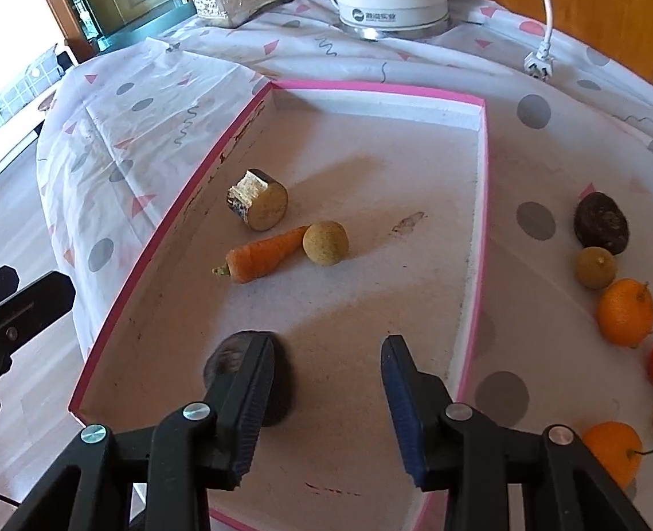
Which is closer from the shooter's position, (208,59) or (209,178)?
(209,178)

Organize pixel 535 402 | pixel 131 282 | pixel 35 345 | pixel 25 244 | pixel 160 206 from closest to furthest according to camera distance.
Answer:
pixel 535 402 → pixel 131 282 → pixel 160 206 → pixel 35 345 → pixel 25 244

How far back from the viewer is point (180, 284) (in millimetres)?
217

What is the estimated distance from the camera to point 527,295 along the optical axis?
0.597ft

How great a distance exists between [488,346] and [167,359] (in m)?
0.183

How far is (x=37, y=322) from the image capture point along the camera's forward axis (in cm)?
10.3

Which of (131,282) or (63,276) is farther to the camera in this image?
(131,282)

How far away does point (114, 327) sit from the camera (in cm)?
18.2

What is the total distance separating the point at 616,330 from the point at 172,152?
375mm

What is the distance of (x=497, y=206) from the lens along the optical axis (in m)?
0.214

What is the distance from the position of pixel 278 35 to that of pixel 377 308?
1.302ft

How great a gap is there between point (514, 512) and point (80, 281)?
1.180ft

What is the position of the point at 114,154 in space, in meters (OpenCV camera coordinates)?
(-0.233, -0.119, 0.323)

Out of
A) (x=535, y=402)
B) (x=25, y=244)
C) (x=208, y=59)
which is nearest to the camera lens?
(x=535, y=402)

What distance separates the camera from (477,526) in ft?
0.146

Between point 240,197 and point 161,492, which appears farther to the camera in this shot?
point 240,197

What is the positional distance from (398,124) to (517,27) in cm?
26.4

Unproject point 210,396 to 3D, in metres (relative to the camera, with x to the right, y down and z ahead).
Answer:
(-0.031, 0.035, 0.086)

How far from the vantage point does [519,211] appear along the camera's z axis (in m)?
0.210

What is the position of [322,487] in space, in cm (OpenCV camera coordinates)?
(-0.2, 10.7, 14.5)

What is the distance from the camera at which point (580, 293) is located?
17.7cm

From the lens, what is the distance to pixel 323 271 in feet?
0.678

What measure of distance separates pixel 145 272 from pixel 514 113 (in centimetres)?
31.2
